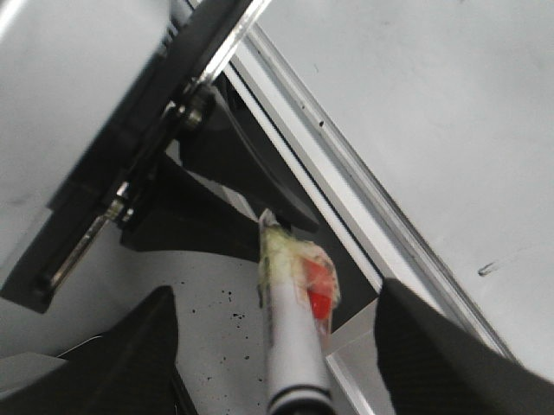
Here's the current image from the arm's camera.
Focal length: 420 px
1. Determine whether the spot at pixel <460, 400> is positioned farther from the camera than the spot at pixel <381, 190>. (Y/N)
N.
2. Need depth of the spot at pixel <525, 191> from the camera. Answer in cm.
17 cm.
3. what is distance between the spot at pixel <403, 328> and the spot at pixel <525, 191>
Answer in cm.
11 cm.
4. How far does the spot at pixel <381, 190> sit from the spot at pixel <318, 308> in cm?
15 cm.
